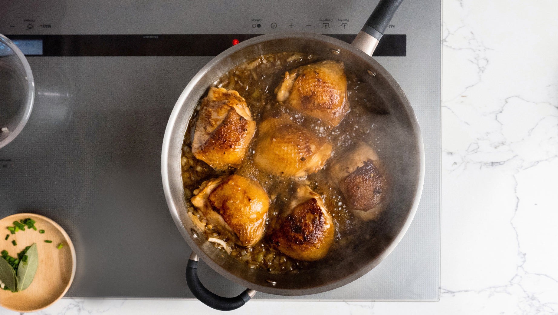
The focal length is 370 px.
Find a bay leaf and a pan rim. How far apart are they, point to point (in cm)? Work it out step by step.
Bay leaf: pixel (27, 268), depth ~ 47.3 cm
Pan rim: pixel (172, 193), depth ~ 44.5 cm
Difference across the image ~ 21.5 cm
Depth difference = 47.3 - 44.5 = 2.8 cm
Straight-line distance = sqrt(difference across the image**2 + depth difference**2) = sqrt(21.5**2 + 2.8**2) = 21.7 cm
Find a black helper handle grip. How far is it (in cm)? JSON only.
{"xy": [210, 295], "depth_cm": 42.2}
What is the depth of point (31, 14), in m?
0.480
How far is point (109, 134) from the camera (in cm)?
48.0
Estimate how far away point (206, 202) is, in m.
0.439
